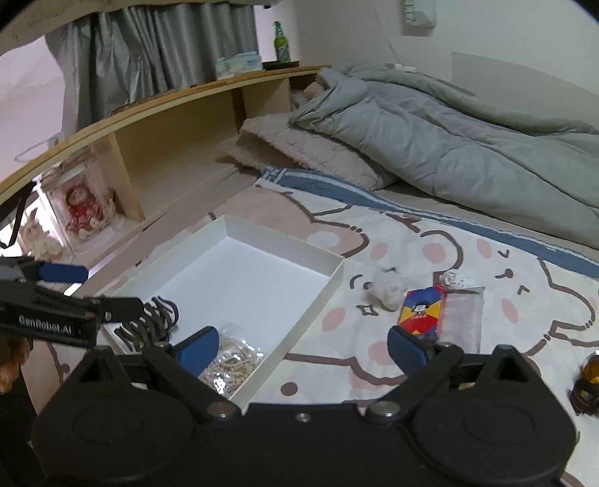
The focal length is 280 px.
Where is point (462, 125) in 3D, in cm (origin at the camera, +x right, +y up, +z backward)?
(45.6, 39.2, -64.7)

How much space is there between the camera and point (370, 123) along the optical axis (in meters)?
0.636

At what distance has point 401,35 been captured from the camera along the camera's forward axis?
0.833 m

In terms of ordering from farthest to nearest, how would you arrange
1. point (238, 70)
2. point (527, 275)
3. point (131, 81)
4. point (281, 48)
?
point (281, 48), point (238, 70), point (131, 81), point (527, 275)

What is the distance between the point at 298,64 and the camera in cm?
96.1

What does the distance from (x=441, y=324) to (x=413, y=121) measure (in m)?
0.577

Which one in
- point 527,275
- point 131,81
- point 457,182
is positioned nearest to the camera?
point 527,275

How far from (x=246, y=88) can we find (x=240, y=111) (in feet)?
0.354

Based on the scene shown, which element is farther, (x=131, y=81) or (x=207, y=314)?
(x=131, y=81)

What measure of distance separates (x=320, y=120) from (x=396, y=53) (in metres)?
0.684

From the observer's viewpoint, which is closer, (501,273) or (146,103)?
(501,273)

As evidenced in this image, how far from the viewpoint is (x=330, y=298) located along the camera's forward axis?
43.8 cm

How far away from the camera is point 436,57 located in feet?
2.697

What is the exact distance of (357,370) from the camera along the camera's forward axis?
0.327 meters

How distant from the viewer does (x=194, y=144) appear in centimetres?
95.1

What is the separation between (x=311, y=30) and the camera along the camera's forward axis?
1.001m

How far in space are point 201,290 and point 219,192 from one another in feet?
1.287

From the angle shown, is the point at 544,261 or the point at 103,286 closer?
the point at 544,261

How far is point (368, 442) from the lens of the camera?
0.151ft

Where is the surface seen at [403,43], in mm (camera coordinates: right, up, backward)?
(415, 916, -857)

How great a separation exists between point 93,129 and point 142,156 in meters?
0.361

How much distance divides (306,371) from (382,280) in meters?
0.169

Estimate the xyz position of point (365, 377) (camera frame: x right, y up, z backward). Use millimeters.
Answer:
(74, -143, -317)
